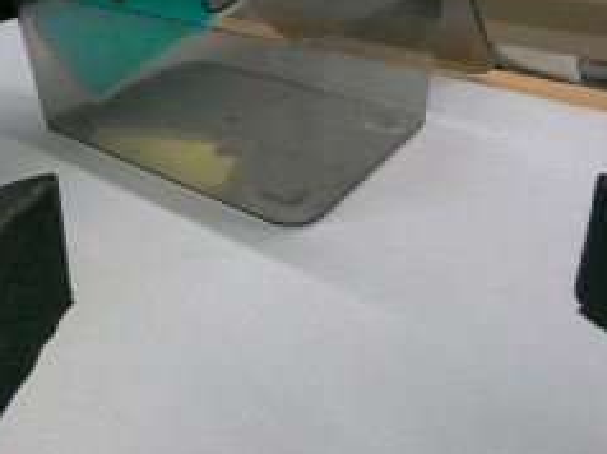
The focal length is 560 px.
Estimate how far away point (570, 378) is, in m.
0.20
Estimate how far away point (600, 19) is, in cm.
128.5
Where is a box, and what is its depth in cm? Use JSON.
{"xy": [258, 103], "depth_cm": 25.1}
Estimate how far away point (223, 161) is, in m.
0.28
